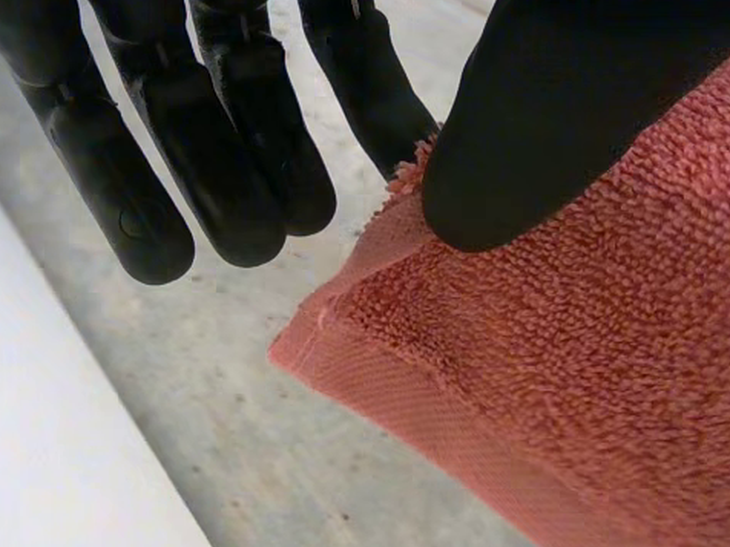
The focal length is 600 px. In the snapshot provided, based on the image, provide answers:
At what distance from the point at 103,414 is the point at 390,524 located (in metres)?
0.28

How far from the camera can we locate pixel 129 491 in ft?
1.56

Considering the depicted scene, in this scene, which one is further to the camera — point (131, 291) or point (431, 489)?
point (131, 291)

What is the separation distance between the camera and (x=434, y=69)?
2.011 feet

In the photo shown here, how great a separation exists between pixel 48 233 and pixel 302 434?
433 millimetres

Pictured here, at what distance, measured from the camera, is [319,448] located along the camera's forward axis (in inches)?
20.54

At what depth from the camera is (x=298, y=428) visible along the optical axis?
53.4 centimetres

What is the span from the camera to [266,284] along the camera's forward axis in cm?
59.7

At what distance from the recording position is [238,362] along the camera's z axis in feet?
1.89

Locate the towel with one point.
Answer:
(621, 408)

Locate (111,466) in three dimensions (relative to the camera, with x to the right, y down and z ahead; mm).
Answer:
(-209, 160, 479)

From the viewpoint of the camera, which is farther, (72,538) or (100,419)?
(100,419)

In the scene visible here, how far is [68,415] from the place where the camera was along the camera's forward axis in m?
0.49

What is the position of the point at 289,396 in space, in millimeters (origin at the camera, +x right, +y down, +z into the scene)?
(-70, 112, 547)

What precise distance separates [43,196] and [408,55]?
0.49 m

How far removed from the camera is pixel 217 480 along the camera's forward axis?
538 millimetres

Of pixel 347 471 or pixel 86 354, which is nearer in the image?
pixel 347 471

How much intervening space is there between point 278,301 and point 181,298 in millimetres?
114
